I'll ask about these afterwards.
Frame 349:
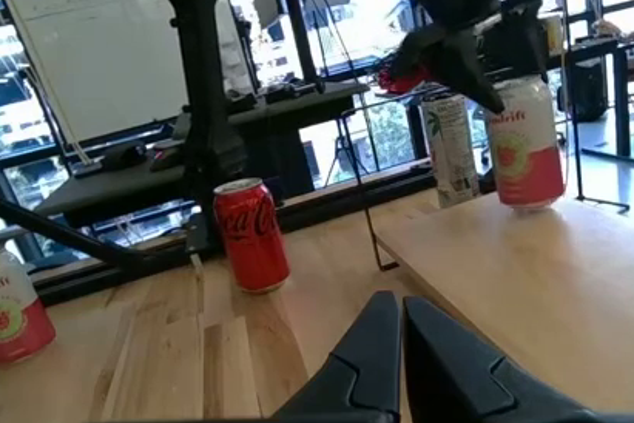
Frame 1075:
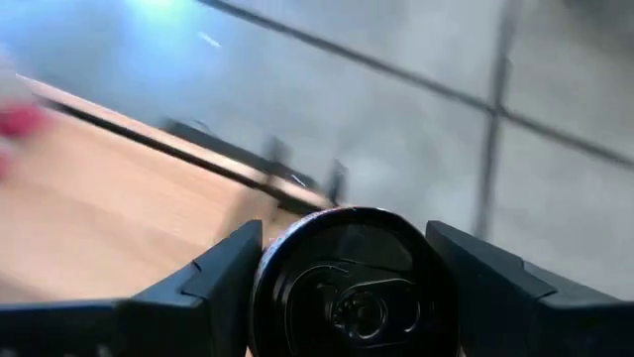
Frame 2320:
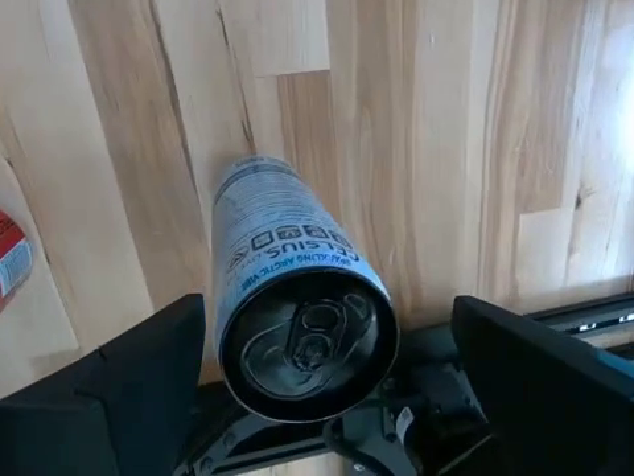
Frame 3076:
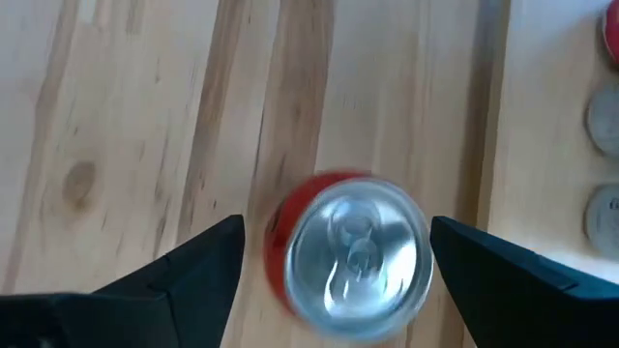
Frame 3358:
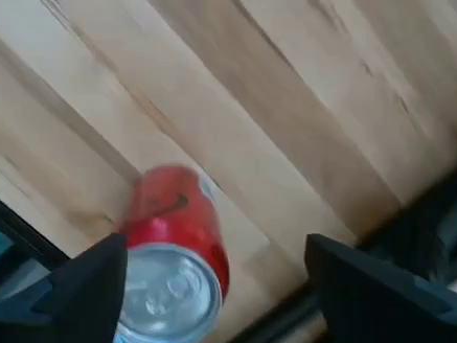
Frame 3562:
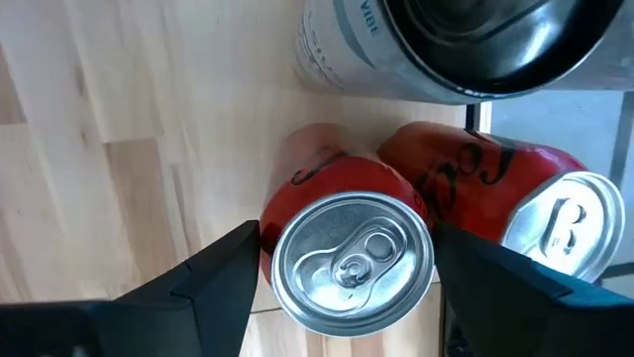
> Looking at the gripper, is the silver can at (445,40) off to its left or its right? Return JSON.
{"answer": "right"}
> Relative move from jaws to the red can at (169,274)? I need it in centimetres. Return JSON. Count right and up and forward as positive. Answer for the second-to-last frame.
{"right_cm": -2.1, "up_cm": -3.1, "forward_cm": 2.9}
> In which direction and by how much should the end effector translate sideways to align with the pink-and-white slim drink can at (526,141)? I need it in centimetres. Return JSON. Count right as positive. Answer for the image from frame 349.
{"right_cm": 14.4}
